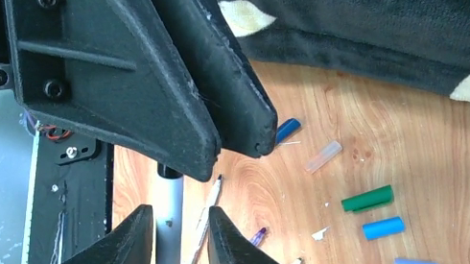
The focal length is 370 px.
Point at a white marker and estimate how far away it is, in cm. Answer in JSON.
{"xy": [170, 195], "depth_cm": 11.6}
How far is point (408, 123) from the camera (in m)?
0.33
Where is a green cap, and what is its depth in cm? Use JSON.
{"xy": [365, 202], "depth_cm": 31.6}
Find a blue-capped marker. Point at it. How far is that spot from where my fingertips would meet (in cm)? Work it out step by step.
Where the fingertips would meet: at (179, 215), depth ≈ 14.9 cm
Blue-capped marker: at (393, 226), depth ≈ 30.1 cm
Forward = object depth − fingertip depth = 30.1 − 14.9 = 15.2 cm
Right of the fingertips ≈ 16.7 cm
Down from the fingertips ≈ 2.9 cm
Distance = √(forward² + right² + down²) = √(15.2² + 16.7² + 2.9²) = 22.8 cm
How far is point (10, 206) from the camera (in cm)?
50.8
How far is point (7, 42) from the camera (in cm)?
13.4
